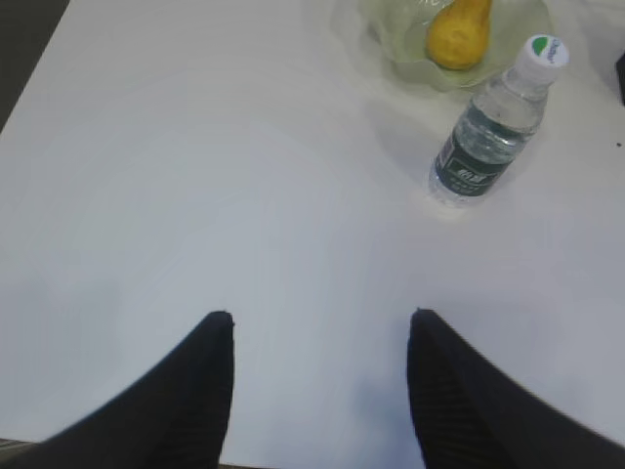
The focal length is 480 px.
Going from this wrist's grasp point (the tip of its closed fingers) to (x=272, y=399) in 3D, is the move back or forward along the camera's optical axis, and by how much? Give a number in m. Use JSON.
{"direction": "forward", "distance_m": 0.247}

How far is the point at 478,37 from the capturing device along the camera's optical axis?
0.510m

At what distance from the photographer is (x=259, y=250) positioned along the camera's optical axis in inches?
16.68

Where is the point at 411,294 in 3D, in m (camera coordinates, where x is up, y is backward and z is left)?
(-0.066, -0.420, -0.086)

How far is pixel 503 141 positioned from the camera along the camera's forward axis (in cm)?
37.6

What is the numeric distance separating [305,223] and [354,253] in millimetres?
53

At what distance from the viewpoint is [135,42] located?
1.710 feet

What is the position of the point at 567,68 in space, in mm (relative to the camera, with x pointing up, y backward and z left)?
(178, -575, -302)

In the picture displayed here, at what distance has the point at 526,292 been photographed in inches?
17.08

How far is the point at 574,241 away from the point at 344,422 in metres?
0.281

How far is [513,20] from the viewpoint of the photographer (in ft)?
1.814

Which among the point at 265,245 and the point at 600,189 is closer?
the point at 265,245

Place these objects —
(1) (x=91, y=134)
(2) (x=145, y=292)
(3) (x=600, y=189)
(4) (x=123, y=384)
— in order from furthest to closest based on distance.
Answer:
(3) (x=600, y=189) > (1) (x=91, y=134) > (2) (x=145, y=292) > (4) (x=123, y=384)

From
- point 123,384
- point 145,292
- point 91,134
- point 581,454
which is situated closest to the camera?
point 581,454

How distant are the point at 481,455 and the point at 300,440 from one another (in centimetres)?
31.2

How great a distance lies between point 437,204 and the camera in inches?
18.40

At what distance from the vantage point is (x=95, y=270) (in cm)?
40.0

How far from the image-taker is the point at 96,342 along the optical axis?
0.373 m

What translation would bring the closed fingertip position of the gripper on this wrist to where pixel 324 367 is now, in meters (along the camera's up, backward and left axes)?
(-0.086, -0.262, -0.007)

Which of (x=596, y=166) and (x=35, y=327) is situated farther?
(x=596, y=166)

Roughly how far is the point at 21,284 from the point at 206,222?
0.152 metres

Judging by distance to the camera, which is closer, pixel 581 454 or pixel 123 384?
pixel 581 454

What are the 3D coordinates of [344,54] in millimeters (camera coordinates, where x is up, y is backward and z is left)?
(187, -547, -35)

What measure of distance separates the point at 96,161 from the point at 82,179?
0.021 metres

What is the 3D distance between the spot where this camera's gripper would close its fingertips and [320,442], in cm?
27.1

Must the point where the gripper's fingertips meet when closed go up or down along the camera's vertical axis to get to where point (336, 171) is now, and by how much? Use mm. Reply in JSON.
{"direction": "up", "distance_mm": 79}

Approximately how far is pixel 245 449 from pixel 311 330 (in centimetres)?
9.9
